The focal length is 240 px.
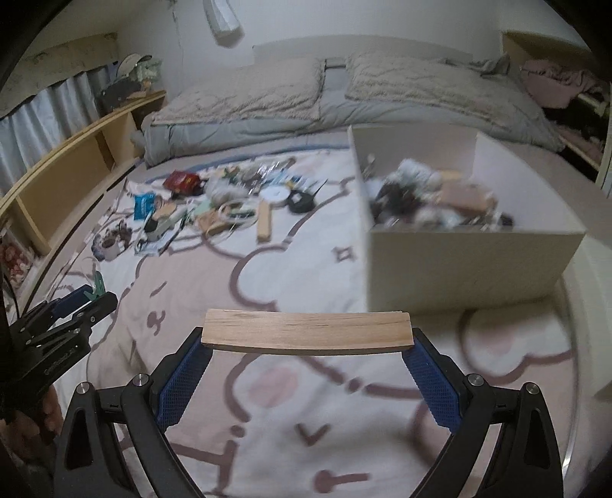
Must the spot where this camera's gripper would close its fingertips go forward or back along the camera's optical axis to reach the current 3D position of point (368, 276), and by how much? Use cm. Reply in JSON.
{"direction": "forward", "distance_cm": 6.8}

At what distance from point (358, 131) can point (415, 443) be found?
0.453 meters

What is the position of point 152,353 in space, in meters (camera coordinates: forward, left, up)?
(0.228, 0.191, -0.110)

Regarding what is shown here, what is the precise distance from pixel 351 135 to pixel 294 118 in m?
0.503

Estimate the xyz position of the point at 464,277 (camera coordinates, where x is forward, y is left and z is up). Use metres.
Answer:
(0.180, -0.143, -0.013)

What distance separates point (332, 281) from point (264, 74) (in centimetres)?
97.6

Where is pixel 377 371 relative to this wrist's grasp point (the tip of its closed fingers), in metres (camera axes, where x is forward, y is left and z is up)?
(0.064, -0.062, -0.061)

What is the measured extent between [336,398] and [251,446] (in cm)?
8.8

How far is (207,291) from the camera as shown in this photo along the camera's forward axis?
0.288m

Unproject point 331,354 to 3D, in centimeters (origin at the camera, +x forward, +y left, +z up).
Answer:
(10.0, -1.1, -4.1)

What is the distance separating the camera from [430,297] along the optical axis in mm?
206

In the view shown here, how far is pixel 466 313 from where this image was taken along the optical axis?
0.213 meters

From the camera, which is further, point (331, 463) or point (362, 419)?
point (362, 419)

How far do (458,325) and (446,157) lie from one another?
33.8 centimetres

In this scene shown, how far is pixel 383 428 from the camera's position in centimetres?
15.3

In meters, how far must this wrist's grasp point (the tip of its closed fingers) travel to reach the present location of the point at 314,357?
0.100

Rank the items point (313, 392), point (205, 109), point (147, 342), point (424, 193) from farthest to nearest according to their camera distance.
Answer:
point (205, 109) > point (424, 193) > point (147, 342) > point (313, 392)

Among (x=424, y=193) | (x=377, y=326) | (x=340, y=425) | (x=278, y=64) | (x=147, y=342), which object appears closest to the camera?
(x=377, y=326)

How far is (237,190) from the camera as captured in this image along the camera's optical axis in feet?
1.385

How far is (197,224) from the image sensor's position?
0.402m

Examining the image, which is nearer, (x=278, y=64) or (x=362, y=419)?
(x=362, y=419)

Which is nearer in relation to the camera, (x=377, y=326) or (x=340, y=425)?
(x=377, y=326)

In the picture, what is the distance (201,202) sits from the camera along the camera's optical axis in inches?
18.71

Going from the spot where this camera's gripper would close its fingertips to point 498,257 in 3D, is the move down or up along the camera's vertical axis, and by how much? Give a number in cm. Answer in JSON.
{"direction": "up", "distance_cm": 4.2}

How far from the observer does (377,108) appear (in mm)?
673

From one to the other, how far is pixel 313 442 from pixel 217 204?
1.358ft

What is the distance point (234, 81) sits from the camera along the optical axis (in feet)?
2.462
